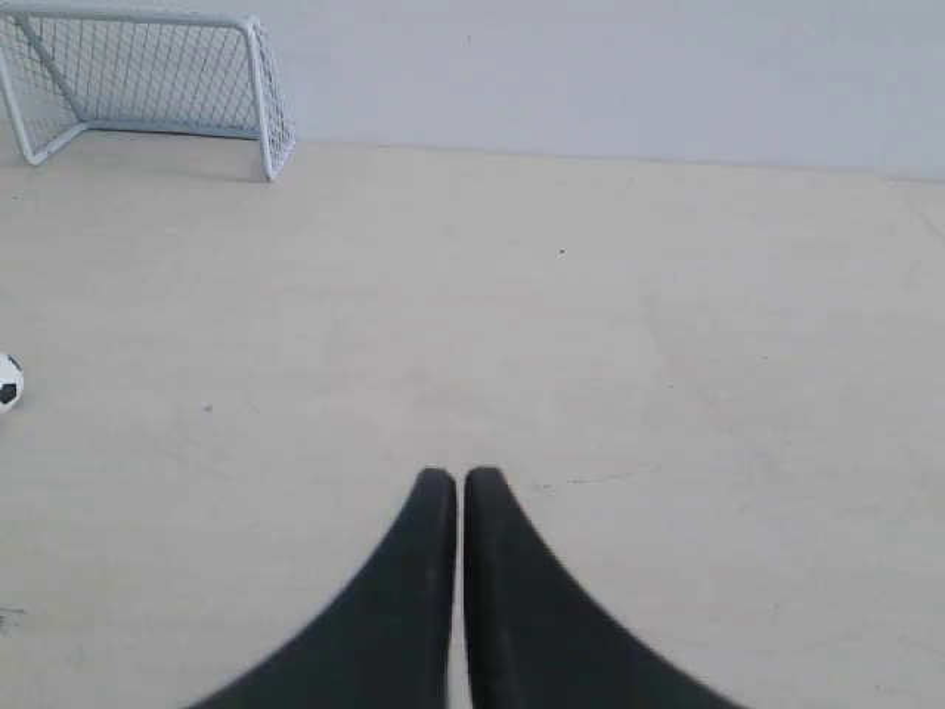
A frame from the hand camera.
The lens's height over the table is 10.5 inches.
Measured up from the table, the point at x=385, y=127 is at 0.7 inches.
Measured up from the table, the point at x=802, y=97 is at 2.7 inches.
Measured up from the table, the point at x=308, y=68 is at 2.6 inches.
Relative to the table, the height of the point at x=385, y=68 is 2.8 inches.
